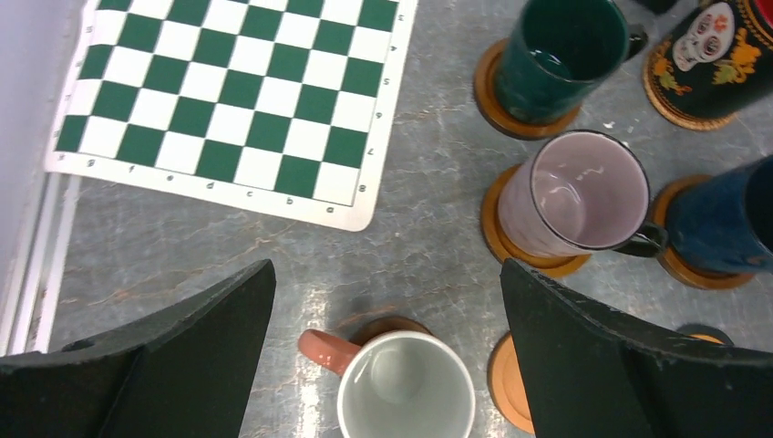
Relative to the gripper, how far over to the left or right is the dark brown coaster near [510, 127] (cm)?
The horizontal offset in the image from the tool tip to the dark brown coaster near [510, 127] is 11.5 cm to the right.
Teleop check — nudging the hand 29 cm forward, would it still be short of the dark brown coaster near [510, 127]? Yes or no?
No.
